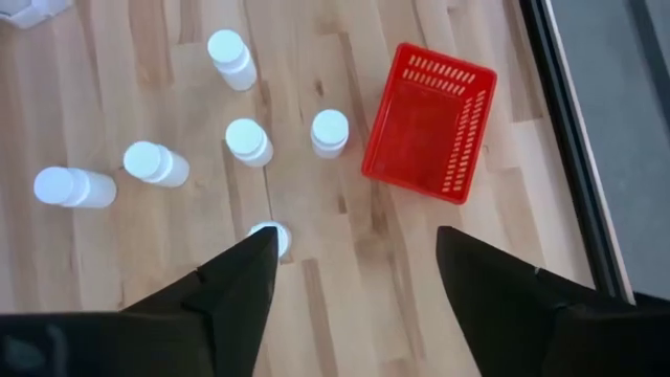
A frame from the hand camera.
<question>How far from the camera would you say point <237, 128> is?</question>
<answer>From the lens, point <237, 128> is about 33.4 cm away.</answer>
<question>Is point <456, 67> in excess of 70 cm from the lens?</question>
<answer>no</answer>
<question>Verify: point <526, 230> has smaller depth from the camera than point <91, 181>.</question>
<answer>no</answer>
<question>How far is point <599, 59> from me, looking through this camera?</question>
<answer>The distance between the camera and point <599, 59> comes out to 137.9 cm.</answer>
<question>Along the viewing direction, how far away is point <503, 170>?</question>
<answer>Looking through the camera, point <503, 170> is about 41.3 cm away.</answer>
